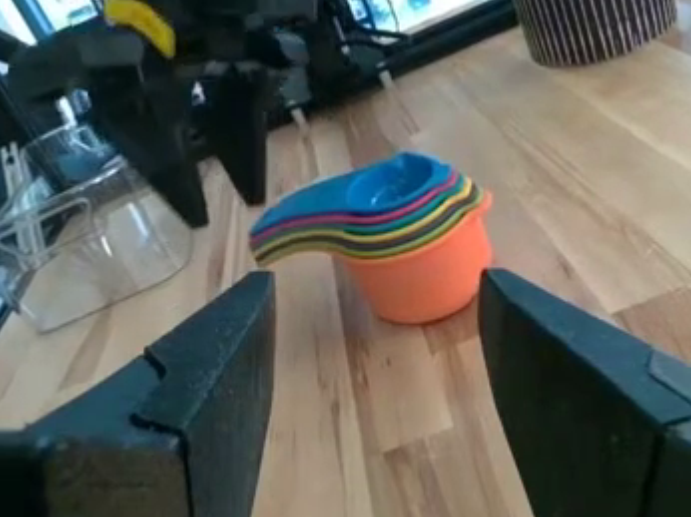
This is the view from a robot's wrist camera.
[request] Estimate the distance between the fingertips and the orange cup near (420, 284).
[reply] approximately 24.5 centimetres
